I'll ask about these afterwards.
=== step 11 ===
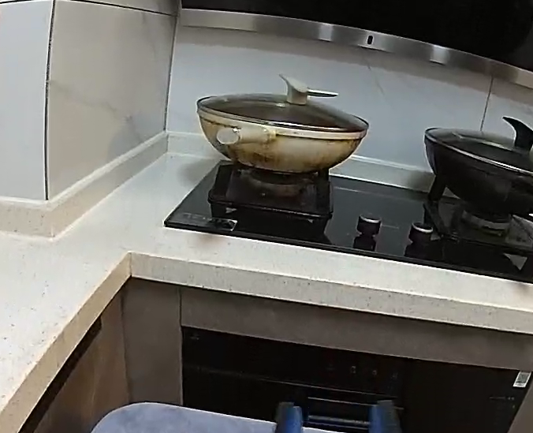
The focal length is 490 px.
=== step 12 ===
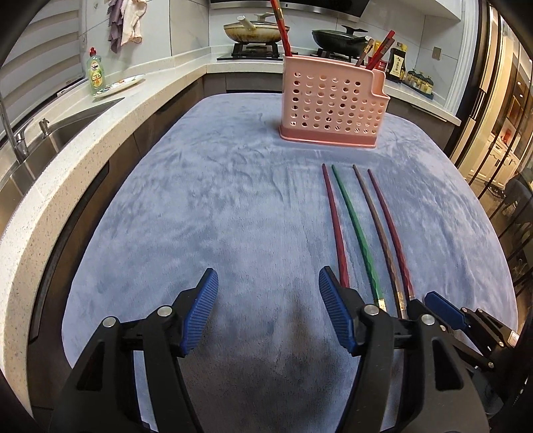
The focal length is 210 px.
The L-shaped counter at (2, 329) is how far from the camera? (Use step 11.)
about 47.4 cm

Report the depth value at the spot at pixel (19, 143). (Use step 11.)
about 66.2 cm

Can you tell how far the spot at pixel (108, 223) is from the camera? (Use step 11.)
about 77.2 cm

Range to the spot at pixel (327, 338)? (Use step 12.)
about 14.2 cm

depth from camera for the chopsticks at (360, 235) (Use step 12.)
about 20.6 cm

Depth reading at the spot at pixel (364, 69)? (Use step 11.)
about 112.3 cm

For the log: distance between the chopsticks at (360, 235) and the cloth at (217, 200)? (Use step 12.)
about 16.7 cm

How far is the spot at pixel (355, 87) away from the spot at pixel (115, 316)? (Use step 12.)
about 41.9 cm

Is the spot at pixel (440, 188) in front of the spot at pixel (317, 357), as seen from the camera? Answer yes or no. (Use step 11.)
no

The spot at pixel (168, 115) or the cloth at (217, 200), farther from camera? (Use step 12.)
the spot at pixel (168, 115)

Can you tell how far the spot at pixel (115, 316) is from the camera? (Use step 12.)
about 13.9 cm

